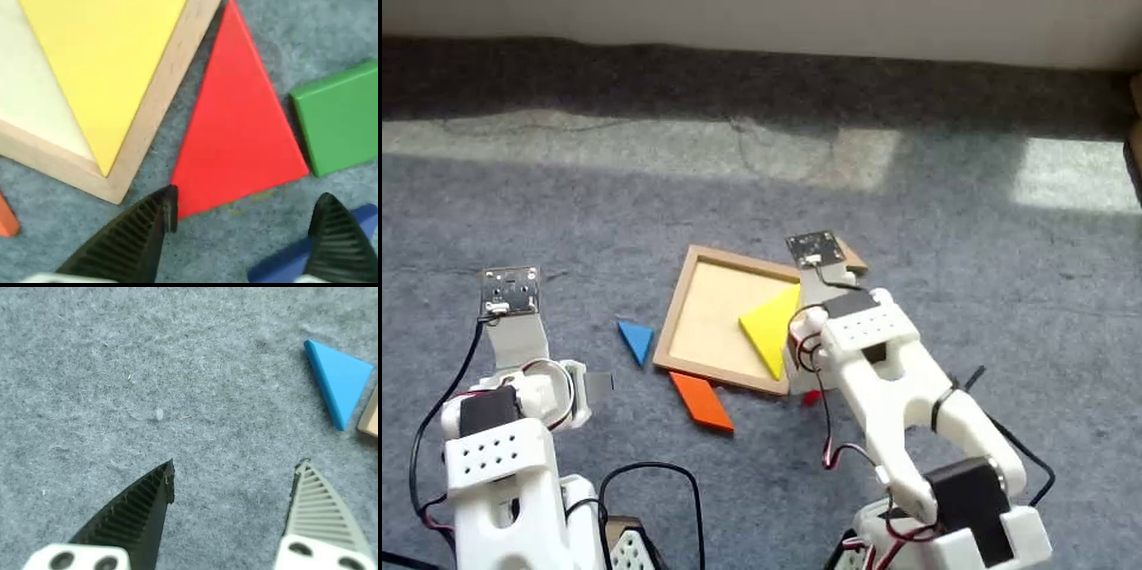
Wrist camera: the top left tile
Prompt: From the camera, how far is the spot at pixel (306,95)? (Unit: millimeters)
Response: Approx. 98 millimeters

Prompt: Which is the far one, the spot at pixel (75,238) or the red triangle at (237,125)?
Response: The spot at pixel (75,238)

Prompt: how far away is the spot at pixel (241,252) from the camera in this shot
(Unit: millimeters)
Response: Approx. 138 millimeters

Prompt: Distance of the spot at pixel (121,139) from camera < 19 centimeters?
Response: Yes

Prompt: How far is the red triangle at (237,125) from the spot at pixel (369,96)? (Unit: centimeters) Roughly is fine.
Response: Approx. 5 centimeters

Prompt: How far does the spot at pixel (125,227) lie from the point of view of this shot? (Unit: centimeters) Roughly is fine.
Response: Approx. 9 centimeters

